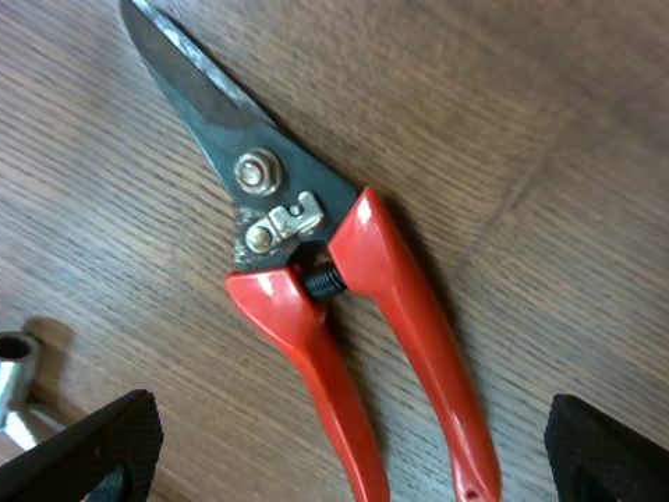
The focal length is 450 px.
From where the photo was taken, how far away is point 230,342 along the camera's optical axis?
0.483 ft

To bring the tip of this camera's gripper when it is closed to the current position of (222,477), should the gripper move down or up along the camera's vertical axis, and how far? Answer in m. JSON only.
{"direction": "down", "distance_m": 0.046}

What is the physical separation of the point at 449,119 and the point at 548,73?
0.027m

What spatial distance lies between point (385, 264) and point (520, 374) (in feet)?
0.191

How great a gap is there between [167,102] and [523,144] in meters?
0.099

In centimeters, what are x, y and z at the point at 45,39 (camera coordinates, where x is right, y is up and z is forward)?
(-8.2, 6.0, 13.1)

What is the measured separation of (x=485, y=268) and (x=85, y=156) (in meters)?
0.123

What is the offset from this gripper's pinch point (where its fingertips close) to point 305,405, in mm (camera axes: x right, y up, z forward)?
(-13, -16, 54)

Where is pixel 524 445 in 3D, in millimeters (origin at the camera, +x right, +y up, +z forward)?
(60, -62, 140)

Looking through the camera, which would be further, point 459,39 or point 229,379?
point 229,379

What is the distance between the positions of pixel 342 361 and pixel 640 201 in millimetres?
93

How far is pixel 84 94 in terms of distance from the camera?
0.438 ft

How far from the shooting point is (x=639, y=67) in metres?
0.109

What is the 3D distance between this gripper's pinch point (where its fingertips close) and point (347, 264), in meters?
0.038

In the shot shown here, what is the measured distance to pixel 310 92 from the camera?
12.3cm

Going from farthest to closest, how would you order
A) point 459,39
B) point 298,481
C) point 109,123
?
point 298,481
point 109,123
point 459,39

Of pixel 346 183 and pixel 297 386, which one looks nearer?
pixel 346 183

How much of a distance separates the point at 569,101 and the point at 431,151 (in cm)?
3.7

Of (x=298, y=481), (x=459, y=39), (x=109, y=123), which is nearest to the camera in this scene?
(x=459, y=39)

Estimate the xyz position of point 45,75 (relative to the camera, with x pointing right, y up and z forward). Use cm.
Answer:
(-8.4, 5.1, 13.4)

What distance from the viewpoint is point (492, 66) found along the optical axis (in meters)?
0.114

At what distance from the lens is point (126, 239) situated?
0.471 feet

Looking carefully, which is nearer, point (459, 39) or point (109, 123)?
point (459, 39)

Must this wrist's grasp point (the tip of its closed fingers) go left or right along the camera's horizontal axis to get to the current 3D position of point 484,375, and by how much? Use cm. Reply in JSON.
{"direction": "right", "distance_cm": 4.2}

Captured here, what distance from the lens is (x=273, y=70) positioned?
124 mm

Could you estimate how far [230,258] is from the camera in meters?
0.139

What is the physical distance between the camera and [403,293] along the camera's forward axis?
4.55 inches
